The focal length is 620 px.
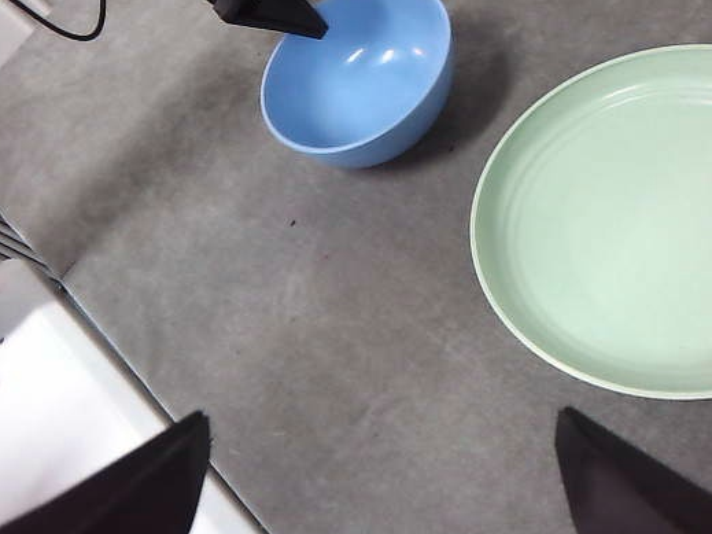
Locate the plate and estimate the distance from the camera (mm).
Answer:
(653, 216), 331 mm

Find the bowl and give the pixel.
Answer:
[360,69]

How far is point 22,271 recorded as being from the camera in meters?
0.54

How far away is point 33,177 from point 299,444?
15.65 inches

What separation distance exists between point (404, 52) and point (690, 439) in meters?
0.31

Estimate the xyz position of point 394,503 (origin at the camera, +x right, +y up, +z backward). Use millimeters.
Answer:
(21, -126, -327)

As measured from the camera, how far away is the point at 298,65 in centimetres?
44.9

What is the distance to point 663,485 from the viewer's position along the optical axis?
0.09 meters

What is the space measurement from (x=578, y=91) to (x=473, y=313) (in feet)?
0.48

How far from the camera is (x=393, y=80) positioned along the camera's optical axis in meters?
0.45

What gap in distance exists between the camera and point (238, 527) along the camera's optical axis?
14.09 inches

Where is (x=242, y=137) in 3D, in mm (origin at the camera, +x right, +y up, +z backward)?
(-90, 103, -499)

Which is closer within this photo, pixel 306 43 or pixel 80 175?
pixel 306 43

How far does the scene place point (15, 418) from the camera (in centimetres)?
47.0

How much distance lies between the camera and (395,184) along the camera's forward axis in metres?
0.41

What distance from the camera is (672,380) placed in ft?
0.95

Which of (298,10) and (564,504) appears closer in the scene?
(564,504)

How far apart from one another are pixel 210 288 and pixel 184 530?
0.34 metres
